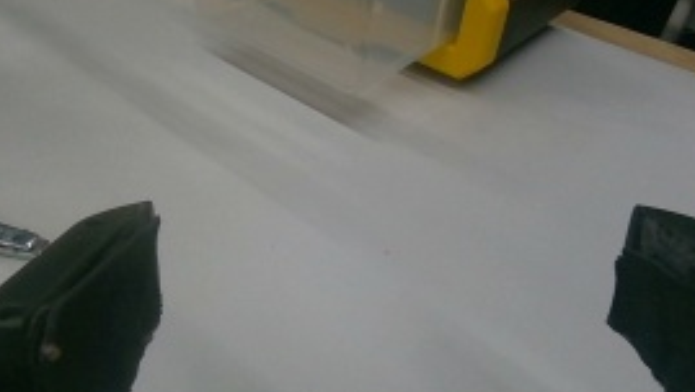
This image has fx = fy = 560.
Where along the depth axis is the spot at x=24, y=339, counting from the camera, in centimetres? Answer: Roughly 5.9 centimetres from the viewpoint.
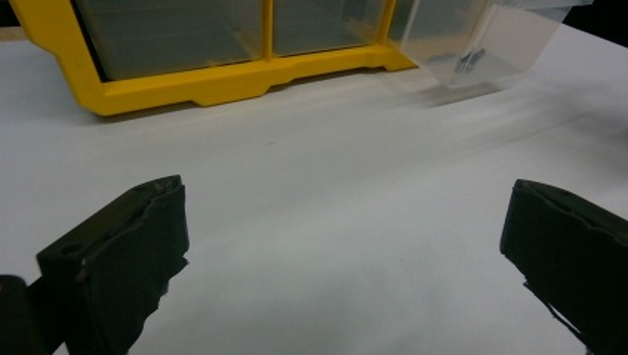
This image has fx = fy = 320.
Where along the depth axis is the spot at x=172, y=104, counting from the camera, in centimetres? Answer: Roughly 24.8 centimetres from the viewpoint.
